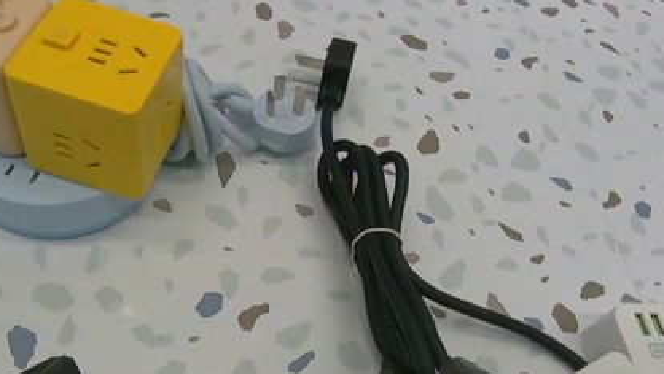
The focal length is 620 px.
**From the camera's perspective, is 'to the right of the yellow cube socket located at column 88, row 86' a wrong description of where the white plug located at column 279, row 124 is?**
no

**To wedge a folded napkin into the gap between the black plug located at column 333, row 61 and the yellow cube socket located at column 88, row 86, which side of the yellow cube socket located at column 88, row 86 should it go against, from the camera's view: left or right?**
right

**Would a student be correct in claiming the camera is closer to the yellow cube socket located at column 88, row 86 than to the black plug located at column 333, row 61?**
yes

**Making a collage where they overlap and the real depth order is kept, which of the yellow cube socket located at column 88, row 86 or the black plug located at column 333, row 61 goes in front?**
the yellow cube socket

